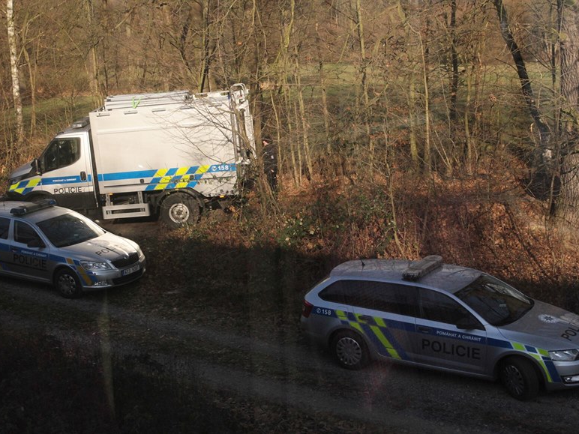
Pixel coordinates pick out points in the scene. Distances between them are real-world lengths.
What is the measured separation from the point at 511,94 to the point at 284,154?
20.8 ft

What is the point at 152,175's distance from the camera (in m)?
16.6

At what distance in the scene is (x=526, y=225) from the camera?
570 inches

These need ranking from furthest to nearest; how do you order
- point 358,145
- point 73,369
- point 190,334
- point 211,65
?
point 211,65
point 358,145
point 190,334
point 73,369

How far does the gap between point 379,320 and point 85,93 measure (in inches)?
827

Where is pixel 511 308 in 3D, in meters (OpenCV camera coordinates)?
(3.29, 1.36, 9.10)

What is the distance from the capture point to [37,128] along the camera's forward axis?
25.4 metres

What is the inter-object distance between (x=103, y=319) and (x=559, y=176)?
10522mm

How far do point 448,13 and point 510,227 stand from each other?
6089mm

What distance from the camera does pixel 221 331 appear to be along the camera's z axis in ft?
37.8

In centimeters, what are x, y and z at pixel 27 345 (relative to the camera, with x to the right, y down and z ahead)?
(-361, 178, 874)

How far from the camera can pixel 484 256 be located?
45.1 ft

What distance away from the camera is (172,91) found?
18.1 metres

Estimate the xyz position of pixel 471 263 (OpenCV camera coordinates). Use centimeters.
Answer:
(400, 102, 1353)

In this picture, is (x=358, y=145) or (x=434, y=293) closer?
(x=434, y=293)

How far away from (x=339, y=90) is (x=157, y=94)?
4.94 metres

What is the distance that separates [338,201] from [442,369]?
647 cm

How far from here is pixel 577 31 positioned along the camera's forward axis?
1377cm

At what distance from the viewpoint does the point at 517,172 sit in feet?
55.8

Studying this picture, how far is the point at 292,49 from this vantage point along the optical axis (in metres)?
17.5

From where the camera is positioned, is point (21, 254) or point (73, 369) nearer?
point (73, 369)

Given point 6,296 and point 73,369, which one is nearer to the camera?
point 73,369

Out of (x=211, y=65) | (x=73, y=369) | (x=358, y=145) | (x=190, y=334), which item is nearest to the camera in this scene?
(x=73, y=369)
